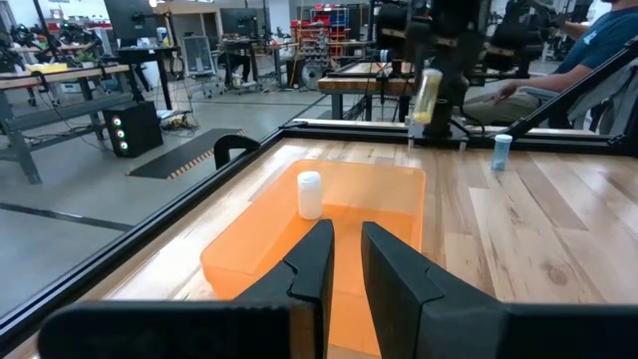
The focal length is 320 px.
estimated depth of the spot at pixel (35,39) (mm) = 3092
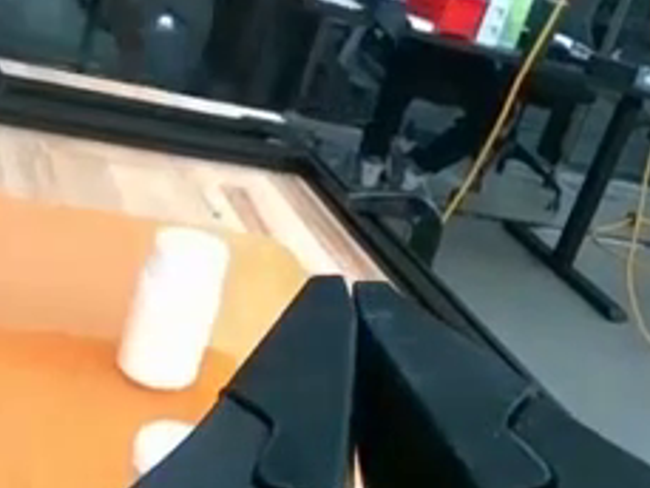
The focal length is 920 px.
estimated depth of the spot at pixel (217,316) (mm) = 495
